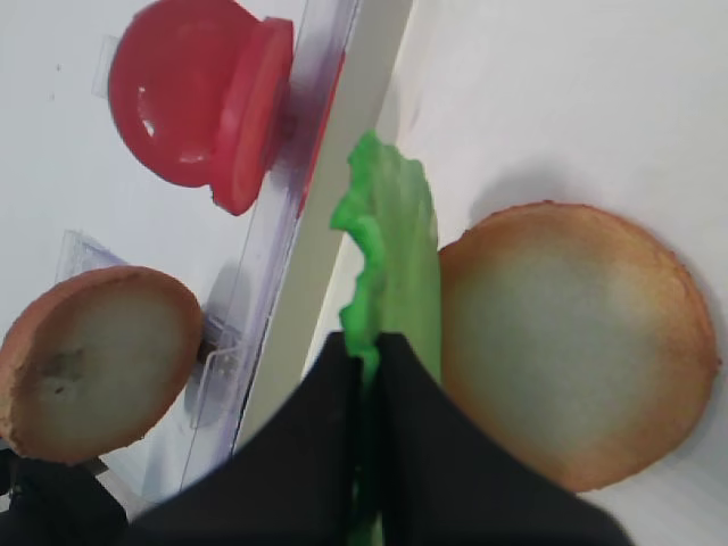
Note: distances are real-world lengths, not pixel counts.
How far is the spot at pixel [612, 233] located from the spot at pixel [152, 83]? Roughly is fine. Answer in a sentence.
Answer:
The distance is about 172mm.
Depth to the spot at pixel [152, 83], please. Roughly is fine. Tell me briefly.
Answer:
Depth: 211mm.
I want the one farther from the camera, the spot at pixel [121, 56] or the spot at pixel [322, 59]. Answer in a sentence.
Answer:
It's the spot at pixel [322, 59].
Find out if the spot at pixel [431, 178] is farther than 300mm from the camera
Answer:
no
